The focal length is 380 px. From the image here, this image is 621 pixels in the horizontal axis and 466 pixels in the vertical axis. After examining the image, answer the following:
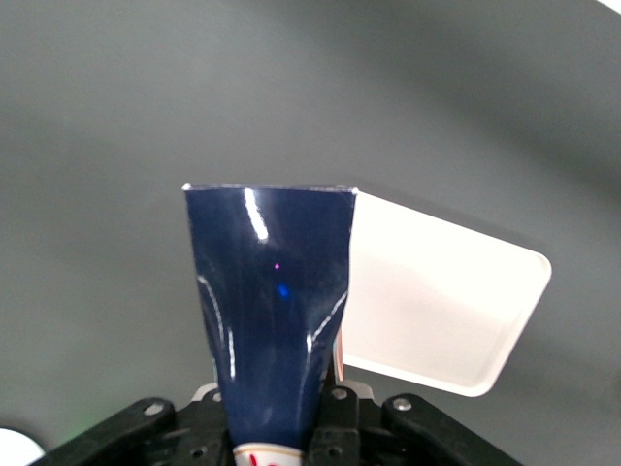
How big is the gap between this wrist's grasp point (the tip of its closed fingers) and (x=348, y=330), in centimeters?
41.4

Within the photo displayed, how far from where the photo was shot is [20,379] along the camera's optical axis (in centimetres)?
53.8

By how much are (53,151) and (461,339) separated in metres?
0.626

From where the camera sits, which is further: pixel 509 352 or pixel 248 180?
pixel 509 352

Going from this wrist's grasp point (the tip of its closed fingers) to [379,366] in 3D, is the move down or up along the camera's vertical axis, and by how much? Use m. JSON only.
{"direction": "down", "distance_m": 0.146}

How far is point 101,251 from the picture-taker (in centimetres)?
50.3

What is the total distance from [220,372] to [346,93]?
1.459 ft

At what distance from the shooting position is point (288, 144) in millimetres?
490

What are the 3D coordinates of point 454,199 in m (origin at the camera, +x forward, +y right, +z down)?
(0.530, 0.199, -0.055)

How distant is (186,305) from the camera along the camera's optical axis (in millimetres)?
527

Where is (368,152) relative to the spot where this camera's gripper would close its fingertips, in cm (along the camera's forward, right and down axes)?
(33.7, 8.5, -16.6)

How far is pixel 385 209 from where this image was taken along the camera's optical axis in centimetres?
52.4

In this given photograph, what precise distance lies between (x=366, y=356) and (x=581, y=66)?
1.626 feet

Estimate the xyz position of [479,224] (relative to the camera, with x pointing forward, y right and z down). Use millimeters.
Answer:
(542, 241, -19)

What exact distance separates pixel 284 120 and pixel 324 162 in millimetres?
74

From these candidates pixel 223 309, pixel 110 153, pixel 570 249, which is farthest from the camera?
pixel 570 249

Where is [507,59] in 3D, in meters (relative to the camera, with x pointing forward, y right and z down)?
(0.485, 0.252, -0.231)

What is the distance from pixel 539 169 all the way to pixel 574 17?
189 mm

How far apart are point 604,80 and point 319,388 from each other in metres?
0.605

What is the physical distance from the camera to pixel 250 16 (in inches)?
17.74

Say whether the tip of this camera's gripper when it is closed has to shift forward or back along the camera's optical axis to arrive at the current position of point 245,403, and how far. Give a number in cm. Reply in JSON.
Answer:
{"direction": "back", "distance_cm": 7.0}

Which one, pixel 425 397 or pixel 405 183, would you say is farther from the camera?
pixel 425 397

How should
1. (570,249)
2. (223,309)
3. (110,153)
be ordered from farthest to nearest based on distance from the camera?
(570,249), (110,153), (223,309)

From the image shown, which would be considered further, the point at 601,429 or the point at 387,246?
the point at 601,429

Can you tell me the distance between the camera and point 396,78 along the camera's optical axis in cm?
47.7

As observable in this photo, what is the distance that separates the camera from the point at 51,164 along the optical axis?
0.475m

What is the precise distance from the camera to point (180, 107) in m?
0.468
